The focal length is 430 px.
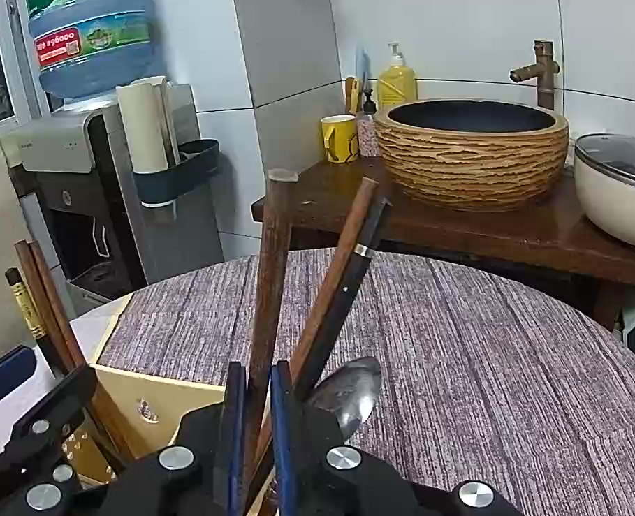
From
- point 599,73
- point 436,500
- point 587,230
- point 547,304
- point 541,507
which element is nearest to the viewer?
point 436,500

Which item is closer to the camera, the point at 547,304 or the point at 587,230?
the point at 547,304

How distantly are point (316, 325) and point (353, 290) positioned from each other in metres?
0.021

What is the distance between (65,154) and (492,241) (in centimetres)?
77.2

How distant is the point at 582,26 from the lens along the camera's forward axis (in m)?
0.740

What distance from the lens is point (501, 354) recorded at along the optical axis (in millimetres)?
410

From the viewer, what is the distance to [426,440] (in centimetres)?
33.1

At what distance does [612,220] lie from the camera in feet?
1.781

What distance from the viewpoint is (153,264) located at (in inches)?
33.63

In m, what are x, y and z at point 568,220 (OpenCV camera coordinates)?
(0.435, -0.065, 0.646)

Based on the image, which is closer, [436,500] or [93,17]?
[436,500]

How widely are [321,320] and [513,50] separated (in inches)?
38.22

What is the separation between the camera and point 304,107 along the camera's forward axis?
96.6 cm

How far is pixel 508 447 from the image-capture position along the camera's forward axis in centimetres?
31.0

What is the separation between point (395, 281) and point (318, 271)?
105 millimetres

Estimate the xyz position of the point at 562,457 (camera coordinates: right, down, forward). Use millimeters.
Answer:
(211, 162, 289)

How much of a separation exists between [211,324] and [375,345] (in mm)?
195

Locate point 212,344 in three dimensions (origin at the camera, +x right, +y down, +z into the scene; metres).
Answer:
(-0.116, 0.097, 0.465)

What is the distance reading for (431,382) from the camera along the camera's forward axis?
38.9 centimetres

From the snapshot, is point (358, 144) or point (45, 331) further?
point (358, 144)

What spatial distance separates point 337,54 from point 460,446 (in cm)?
101.8

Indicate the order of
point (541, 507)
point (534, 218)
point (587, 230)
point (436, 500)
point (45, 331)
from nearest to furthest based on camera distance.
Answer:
point (436, 500) → point (45, 331) → point (541, 507) → point (587, 230) → point (534, 218)

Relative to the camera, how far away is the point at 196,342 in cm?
46.9
